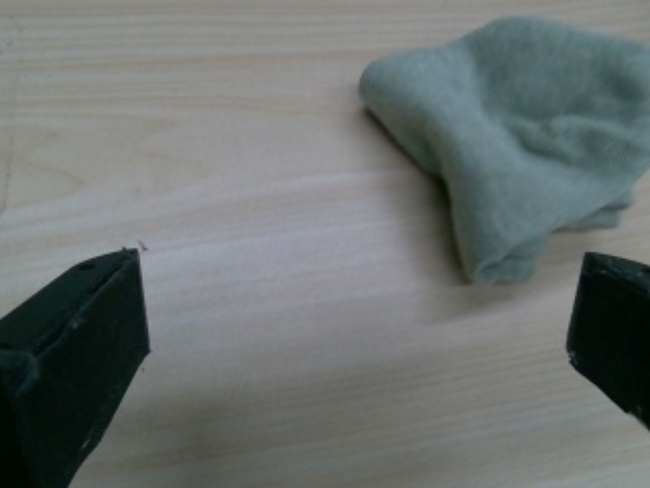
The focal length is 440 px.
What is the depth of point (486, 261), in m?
0.133
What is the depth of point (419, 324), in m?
0.137
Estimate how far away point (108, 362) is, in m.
0.075
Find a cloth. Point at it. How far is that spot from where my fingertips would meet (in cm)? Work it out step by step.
Where the fingertips would meet: at (354, 273), depth ≈ 11.4 cm
Cloth: at (535, 131), depth ≈ 14.3 cm
Forward = object depth - fingertip depth = 14.3 - 11.4 = 2.9 cm
Right of the fingertips ≈ 6.1 cm
Down from the fingertips ≈ -4.4 cm
Straight-line distance = sqrt(forward^2 + right^2 + down^2) = sqrt(2.9^2 + 6.1^2 + (-4.4)^2) = 8.1 cm
